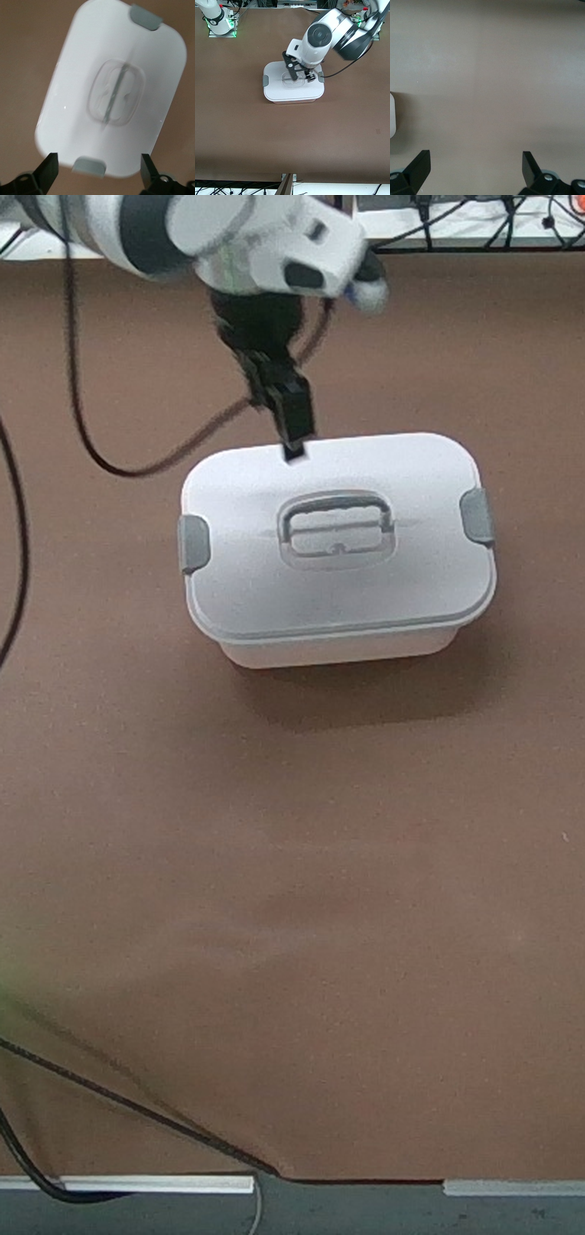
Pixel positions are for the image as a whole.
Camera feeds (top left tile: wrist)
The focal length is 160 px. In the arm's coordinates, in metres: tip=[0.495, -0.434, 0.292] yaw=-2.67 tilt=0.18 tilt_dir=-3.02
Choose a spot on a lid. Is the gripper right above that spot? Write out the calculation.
Lid: pixel (75, 102)
Going straight down, the gripper lands at: (92, 120)
Offset right in the picture ≈ -0.029 m
Offset up in the picture ≈ 0.038 m
Picture right, in the arm's axes = (cos(yaw), sin(yaw)) = (cos(-2.67), sin(-2.67)) = (-0.891, -0.454)
Picture up, in the arm's axes = (-sin(yaw), cos(yaw)) = (0.454, -0.891)
Move = offset right × picture right + offset up × picture up = -0.029 × (-0.891, -0.454) + 0.038 × (0.454, -0.891) = (0.043, -0.021) m
Goal = tip + move = (0.495, -0.434) + (0.043, -0.021) = (0.538, -0.455) m
Length of the move = √(0.043² + (-0.021)²) = 0.048 m
Lined up (within 0.02 m)? 0.048 ≥ 0.02, so no
